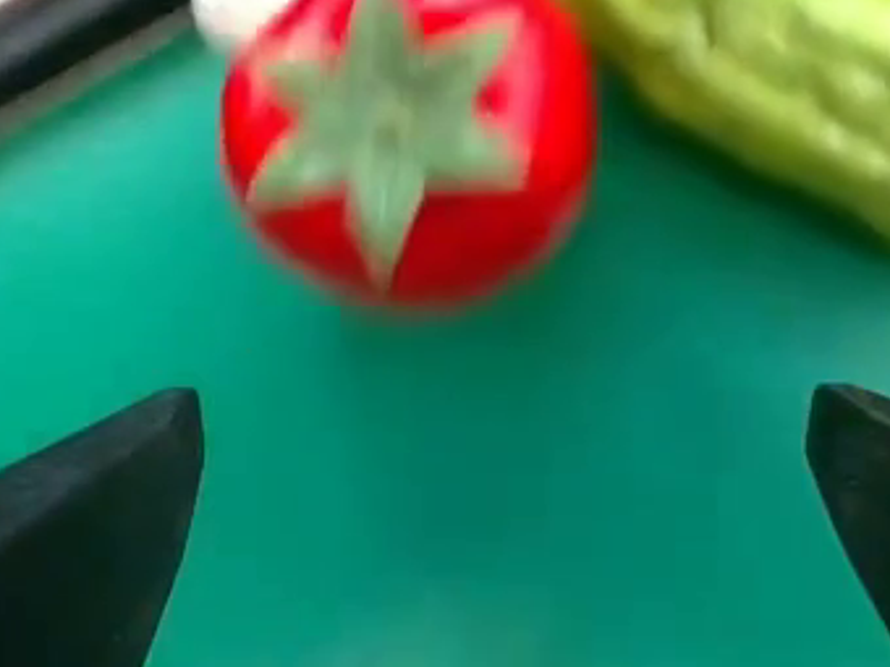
Which side of the green vegetable seen at (x=844, y=53), left or right, should a spoon go if it must sit between the green vegetable seen at (x=844, y=53) and the red tomato seen at (x=404, y=116) in the picture?
left
Asked which side of the green vegetable seen at (x=844, y=53) the red tomato seen at (x=404, y=116) is on, which answer would be the truth, left or right?
left
